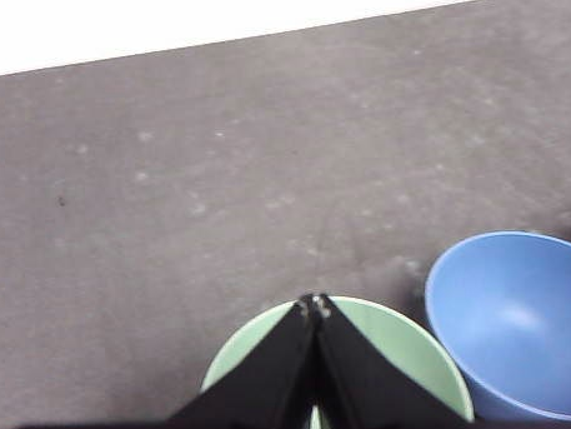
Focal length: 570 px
Q: What's the depth to the spot at pixel (6, 111) in cm? No need to be exact. Say it as you would aloud.
A: sixty-seven centimetres
Q: Estimate the distance between the camera and the spot at pixel (134, 186). [cm] No need to be exact. Say it as you would aloud.
A: fifty-seven centimetres
Q: Locate a blue bowl with one point. Answer 'None' if you can't see it.
A: (545, 325)
Q: Can you see the green bowl? (Y/N)
A: Y
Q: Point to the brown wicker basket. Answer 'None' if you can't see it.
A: None
